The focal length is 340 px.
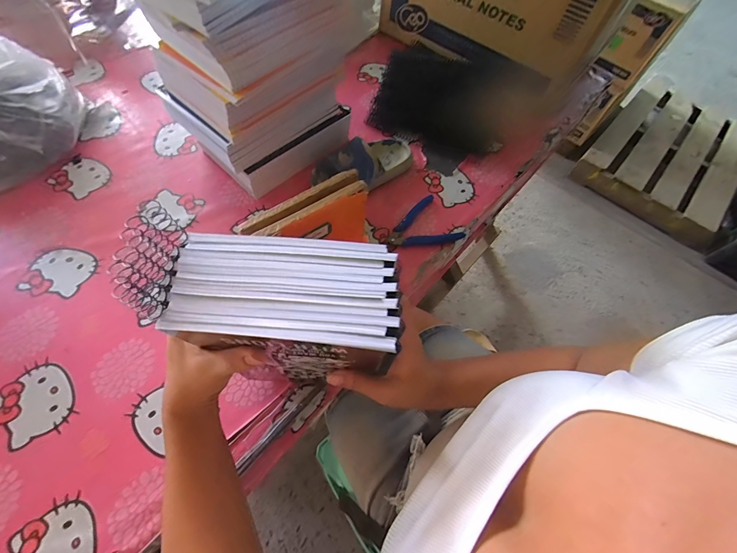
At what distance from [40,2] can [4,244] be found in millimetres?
674

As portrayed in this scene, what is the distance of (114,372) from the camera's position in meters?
0.392

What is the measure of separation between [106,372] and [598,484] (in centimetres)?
47.6

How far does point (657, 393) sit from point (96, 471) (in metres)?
0.487

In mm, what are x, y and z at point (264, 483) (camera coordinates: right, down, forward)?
(-319, 636, 1041)

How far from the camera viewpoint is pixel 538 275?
1.491m

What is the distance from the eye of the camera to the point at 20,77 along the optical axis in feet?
1.606

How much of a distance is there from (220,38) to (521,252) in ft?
4.887

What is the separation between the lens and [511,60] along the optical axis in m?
0.626

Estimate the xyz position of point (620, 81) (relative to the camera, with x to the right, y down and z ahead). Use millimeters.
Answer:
(1113, -861, 1499)

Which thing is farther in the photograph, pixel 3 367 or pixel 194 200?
pixel 194 200

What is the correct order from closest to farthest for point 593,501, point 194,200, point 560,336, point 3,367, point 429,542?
point 593,501 → point 429,542 → point 3,367 → point 194,200 → point 560,336

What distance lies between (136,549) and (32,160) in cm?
53.7

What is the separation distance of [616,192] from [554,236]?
41.0cm

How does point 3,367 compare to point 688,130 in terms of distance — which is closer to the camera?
point 3,367

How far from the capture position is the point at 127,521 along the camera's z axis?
0.327 meters

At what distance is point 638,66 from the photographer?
1.542m

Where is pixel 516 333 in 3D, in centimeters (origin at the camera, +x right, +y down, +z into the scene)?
(58.0, 22.3, 133.4)

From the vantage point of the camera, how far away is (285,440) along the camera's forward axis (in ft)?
1.398

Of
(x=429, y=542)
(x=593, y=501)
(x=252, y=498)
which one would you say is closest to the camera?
(x=593, y=501)

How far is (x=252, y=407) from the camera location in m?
0.382

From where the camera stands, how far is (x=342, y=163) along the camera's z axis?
503mm

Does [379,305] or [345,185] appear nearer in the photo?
[379,305]
